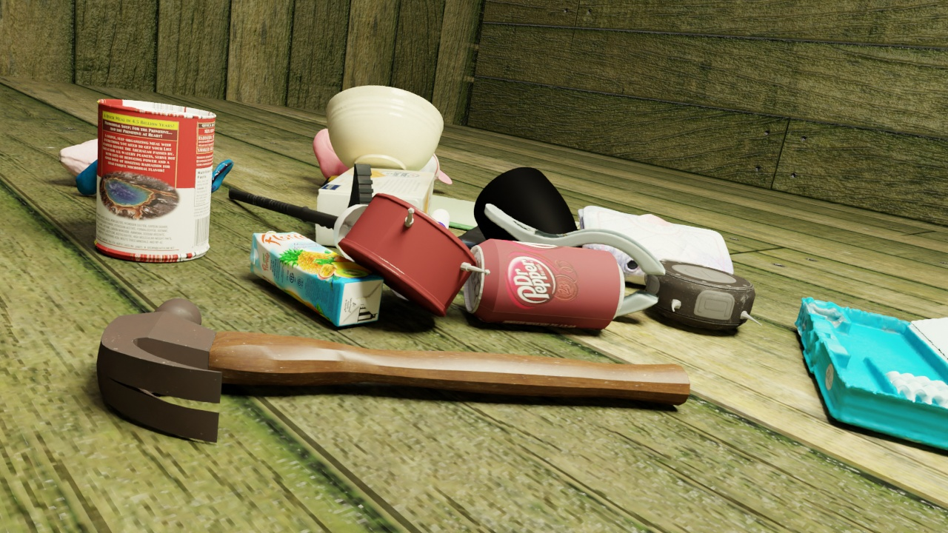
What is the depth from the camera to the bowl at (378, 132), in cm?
86.5
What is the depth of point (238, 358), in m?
0.36
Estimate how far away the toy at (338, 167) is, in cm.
104.6
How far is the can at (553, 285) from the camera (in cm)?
52.5
